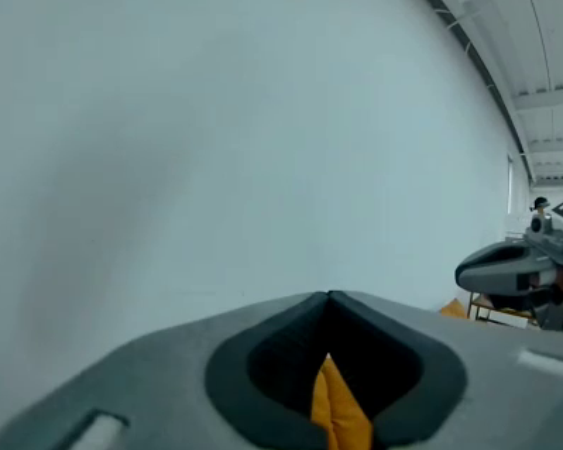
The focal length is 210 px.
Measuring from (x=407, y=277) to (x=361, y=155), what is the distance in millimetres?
587

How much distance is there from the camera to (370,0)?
569 millimetres

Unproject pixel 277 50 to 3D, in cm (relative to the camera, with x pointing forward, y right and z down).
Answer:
(49.0, -3.4, -49.1)

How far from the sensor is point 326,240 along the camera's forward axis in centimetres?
64.7

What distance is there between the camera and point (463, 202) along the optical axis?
1049 millimetres

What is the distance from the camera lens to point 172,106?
1.409ft

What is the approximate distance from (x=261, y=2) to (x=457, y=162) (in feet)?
4.29

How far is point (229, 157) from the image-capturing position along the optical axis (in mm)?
504

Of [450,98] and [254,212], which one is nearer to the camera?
[254,212]

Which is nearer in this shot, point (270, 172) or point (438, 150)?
point (270, 172)

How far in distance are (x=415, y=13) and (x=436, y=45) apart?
0.26 m

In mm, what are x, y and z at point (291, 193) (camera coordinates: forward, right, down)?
(581, 26, -85)

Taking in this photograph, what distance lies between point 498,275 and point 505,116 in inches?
131.24

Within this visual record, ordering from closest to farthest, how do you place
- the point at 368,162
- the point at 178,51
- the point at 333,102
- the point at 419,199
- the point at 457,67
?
the point at 178,51, the point at 333,102, the point at 368,162, the point at 419,199, the point at 457,67

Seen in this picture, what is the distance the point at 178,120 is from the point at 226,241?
1.000 feet

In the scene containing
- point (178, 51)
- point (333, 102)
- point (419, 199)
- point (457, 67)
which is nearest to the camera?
point (178, 51)

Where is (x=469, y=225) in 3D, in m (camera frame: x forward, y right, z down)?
(1.126, 1.276, 0.046)

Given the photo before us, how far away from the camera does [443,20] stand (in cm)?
82.4

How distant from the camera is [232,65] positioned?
1.503 feet

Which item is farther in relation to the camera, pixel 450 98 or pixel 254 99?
pixel 450 98

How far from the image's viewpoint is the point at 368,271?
2.419 feet

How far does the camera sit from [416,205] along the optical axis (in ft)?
2.68
